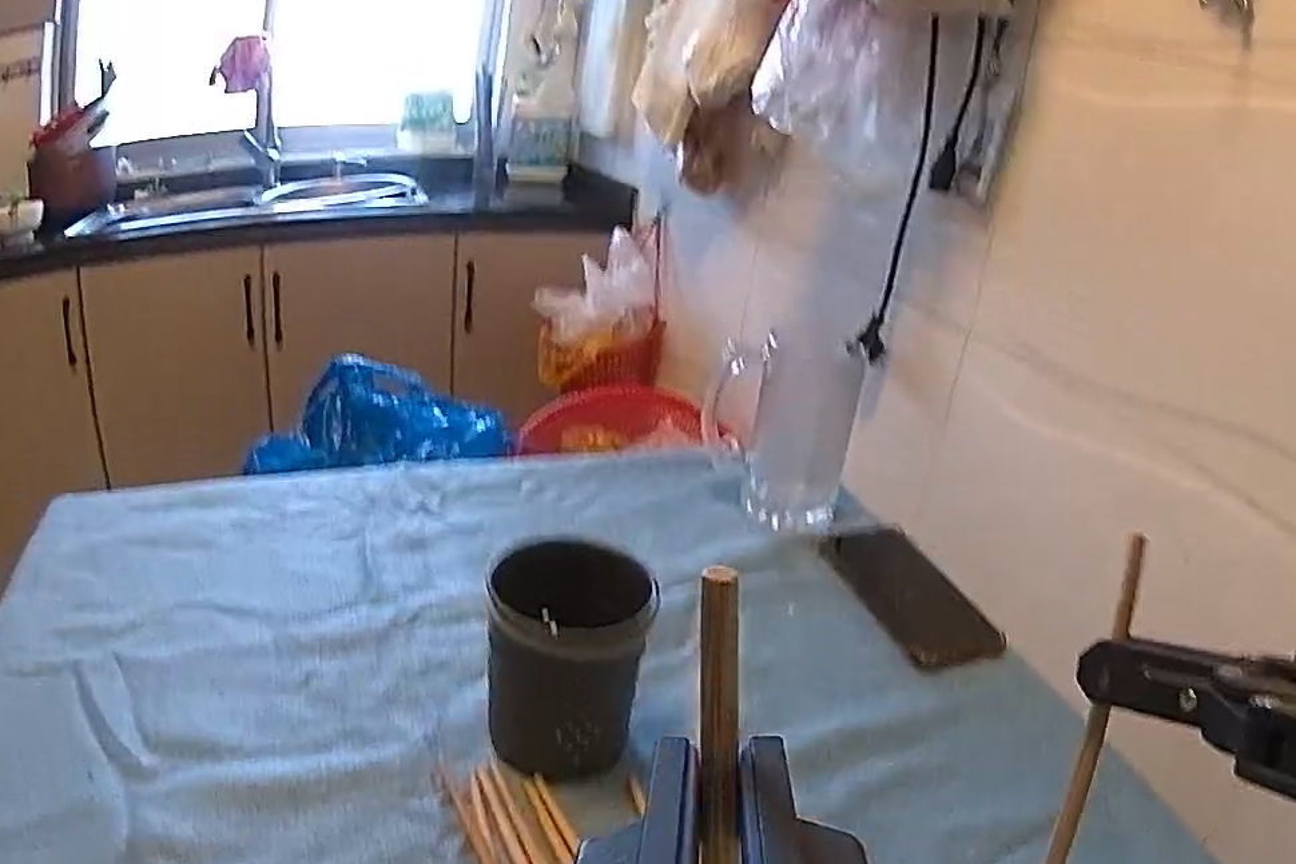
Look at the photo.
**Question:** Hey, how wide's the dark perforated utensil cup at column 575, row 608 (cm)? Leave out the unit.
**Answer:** 7.1

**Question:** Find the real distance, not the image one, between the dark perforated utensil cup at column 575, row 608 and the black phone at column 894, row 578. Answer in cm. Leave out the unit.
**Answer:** 28.9

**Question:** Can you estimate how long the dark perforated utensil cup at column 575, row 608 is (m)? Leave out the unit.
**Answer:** 0.121

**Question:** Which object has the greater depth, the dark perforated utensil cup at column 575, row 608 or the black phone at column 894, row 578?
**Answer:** black phone

